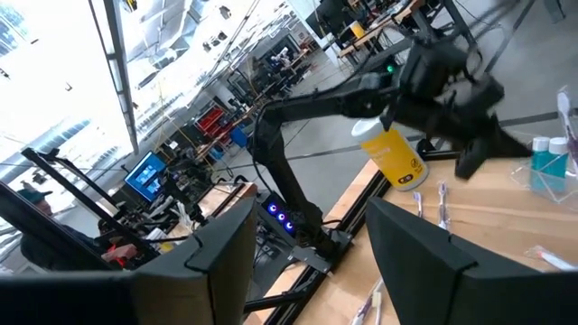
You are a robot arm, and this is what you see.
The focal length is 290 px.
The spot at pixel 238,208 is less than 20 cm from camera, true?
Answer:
yes
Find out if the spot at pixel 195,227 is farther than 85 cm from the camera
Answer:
yes
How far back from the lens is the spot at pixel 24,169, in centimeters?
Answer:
Its depth is about 442.6 cm.
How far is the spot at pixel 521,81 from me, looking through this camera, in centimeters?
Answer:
Looks like 219.4 cm.
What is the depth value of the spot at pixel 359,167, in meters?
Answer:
Its depth is about 2.972 m.
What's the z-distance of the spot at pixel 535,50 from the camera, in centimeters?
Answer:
Approximately 238.0 cm.
